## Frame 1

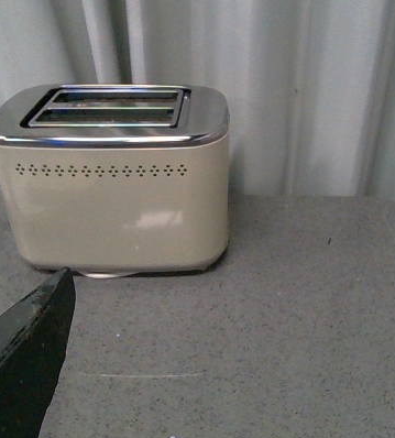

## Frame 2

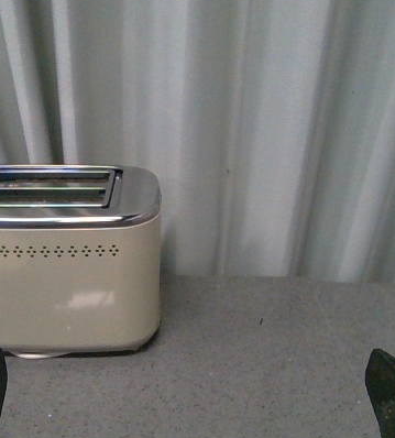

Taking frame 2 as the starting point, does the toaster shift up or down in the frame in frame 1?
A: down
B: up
B
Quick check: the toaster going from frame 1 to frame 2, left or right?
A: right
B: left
B
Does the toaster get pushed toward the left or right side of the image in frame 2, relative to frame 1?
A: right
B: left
B
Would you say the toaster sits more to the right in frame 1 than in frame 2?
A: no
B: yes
B
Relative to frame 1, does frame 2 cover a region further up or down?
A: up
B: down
A
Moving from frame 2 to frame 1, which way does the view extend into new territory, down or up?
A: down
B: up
A
